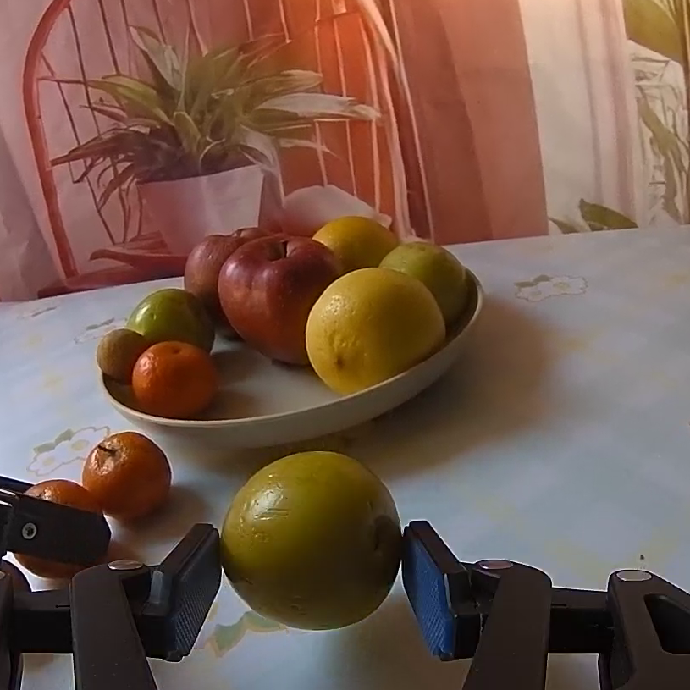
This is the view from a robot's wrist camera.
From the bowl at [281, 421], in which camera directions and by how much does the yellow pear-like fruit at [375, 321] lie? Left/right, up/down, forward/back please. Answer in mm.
36 millimetres right / 38 millimetres up / 7 millimetres forward
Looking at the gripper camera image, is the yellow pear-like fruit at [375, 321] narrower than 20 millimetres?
no
